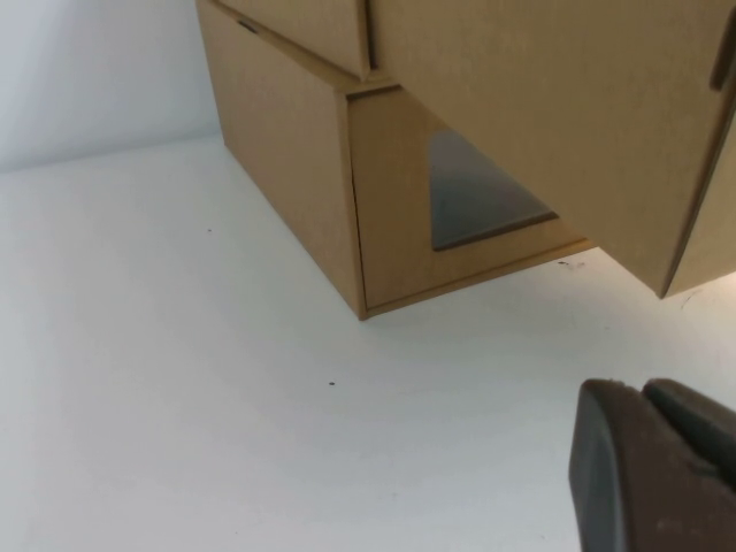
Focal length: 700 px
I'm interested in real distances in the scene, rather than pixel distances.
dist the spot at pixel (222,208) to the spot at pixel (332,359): 8.3 inches
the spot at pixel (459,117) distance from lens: 11.1 inches
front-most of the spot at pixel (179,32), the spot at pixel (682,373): The spot at pixel (682,373)
